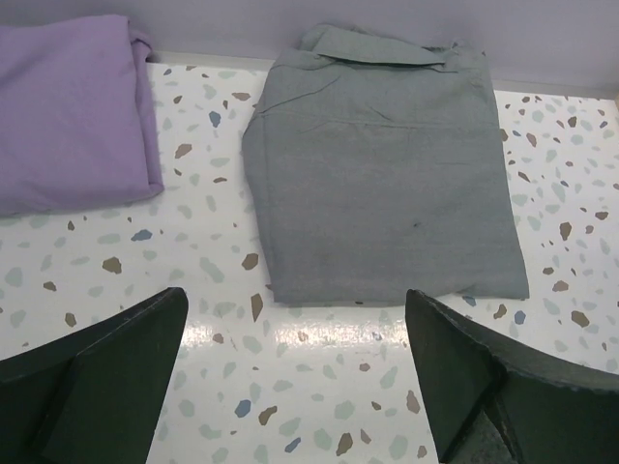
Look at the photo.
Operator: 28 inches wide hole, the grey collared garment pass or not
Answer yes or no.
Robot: yes
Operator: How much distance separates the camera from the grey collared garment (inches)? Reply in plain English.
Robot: The camera's distance to the grey collared garment comes out to 16.3 inches.
